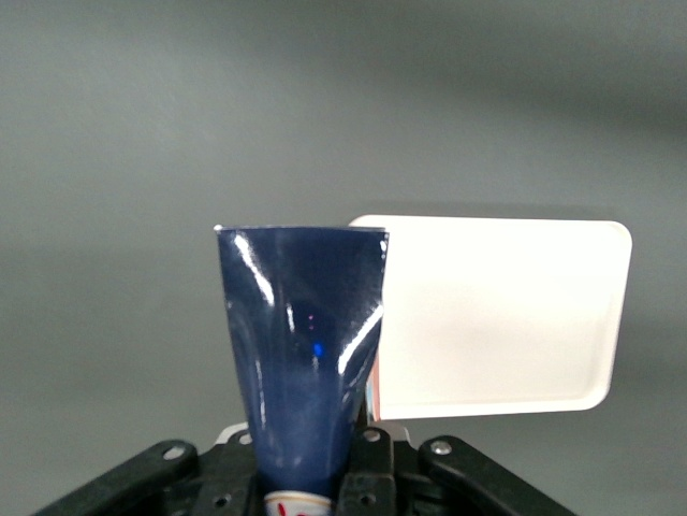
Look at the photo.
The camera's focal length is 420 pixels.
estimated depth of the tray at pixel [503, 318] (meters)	0.509
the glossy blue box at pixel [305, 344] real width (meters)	0.033
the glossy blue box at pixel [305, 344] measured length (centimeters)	6.1
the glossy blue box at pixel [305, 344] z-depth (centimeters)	9.6
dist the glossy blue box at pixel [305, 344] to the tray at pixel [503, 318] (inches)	18.2
